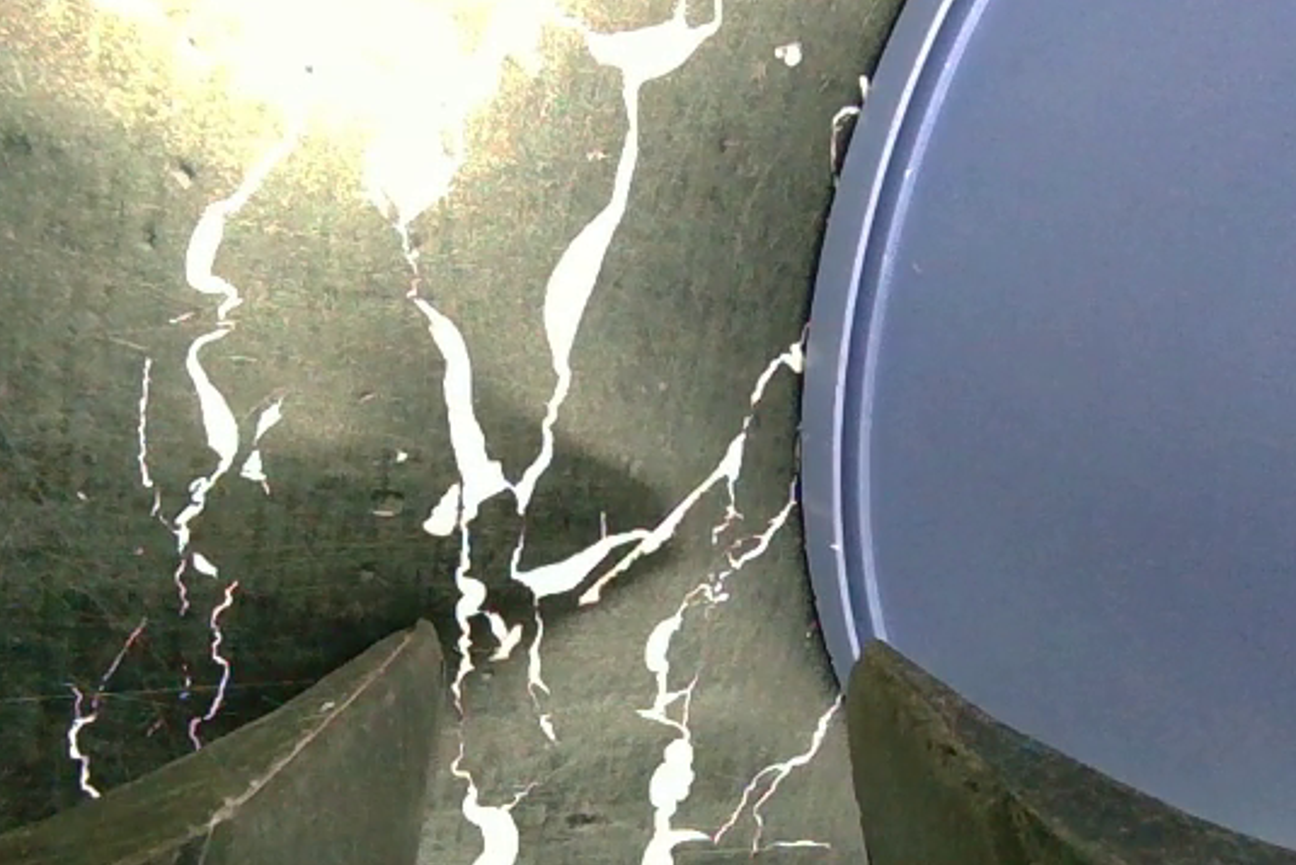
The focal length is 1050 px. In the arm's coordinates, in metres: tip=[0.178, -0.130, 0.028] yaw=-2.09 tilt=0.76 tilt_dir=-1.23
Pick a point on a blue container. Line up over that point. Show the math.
Blue container: pixel (1251, 354)
Spot straight below the gripper: (585, 614)
Error right in the image ≈ 0.067 m
Error up in the image ≈ 0.043 m
Image right, in the arm's axes = (cos(yaw), sin(yaw)) = (cos(-2.09), sin(-2.09)) = (-0.496, -0.868)
Image up, in the arm's axes = (-sin(yaw), cos(yaw)) = (0.868, -0.496)
Move = error right · image right + error up · image up = 0.067 · (-0.496, -0.868) + 0.043 · (0.868, -0.496) = (0.004, -0.079) m
New position = tip + move = (0.178, -0.130) + (0.004, -0.079) = (0.182, -0.209) m
Length of the move = √(0.004² + (-0.079)²) = 0.079 m
Lined up before moving (within 0.02 m)? 0.079 ≥ 0.02, so no
